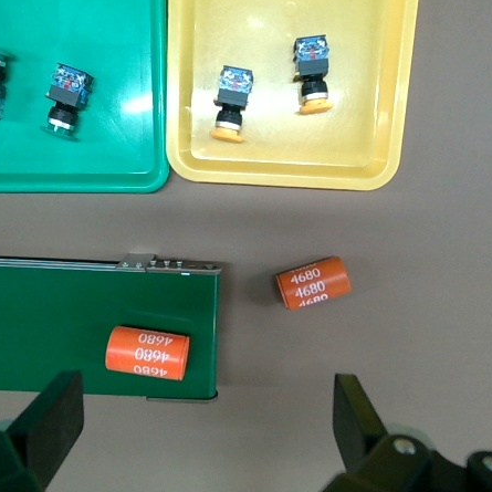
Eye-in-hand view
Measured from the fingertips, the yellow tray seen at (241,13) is 43.7 centimeters away.
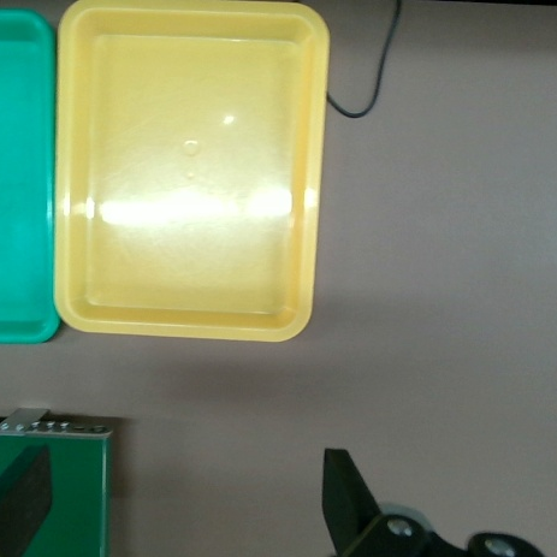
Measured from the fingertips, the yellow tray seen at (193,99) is 41.2 centimeters away.
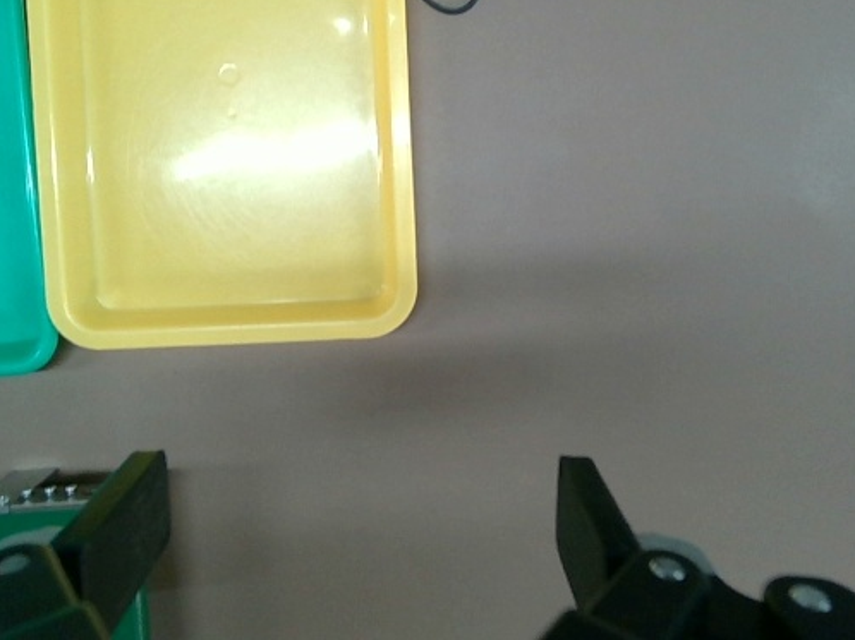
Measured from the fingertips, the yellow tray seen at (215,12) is 41.7 centimeters away.
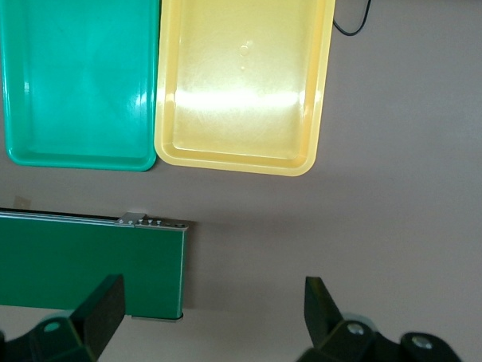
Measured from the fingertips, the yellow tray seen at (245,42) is 43.5 centimeters away.
